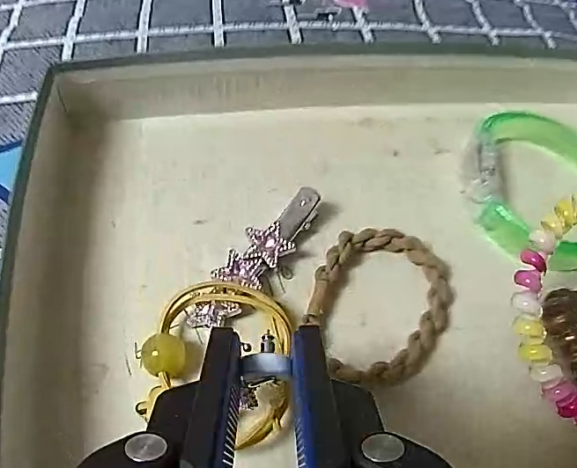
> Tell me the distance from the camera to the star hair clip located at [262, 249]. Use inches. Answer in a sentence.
From the lens, the star hair clip located at [262, 249] is about 7.0 in away.
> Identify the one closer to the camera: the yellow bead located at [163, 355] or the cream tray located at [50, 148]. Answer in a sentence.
From the camera's viewpoint, the closer of the yellow bead located at [163, 355] and the cream tray located at [50, 148] is the yellow bead.
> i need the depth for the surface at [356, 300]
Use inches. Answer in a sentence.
As far as I can tell, the surface at [356, 300] is 7.1 in from the camera.
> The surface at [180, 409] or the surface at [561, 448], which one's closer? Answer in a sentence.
In the depth comparison of the surface at [561, 448] and the surface at [180, 409], the closer one is the surface at [180, 409].
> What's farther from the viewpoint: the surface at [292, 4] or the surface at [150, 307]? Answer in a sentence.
Looking at the surface at [292, 4] and the surface at [150, 307], the one further back is the surface at [292, 4].
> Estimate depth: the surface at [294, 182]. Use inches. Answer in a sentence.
The surface at [294, 182] has a depth from the camera of 8.2 in.
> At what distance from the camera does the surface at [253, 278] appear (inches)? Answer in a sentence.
The surface at [253, 278] is at a depth of 6.8 in.
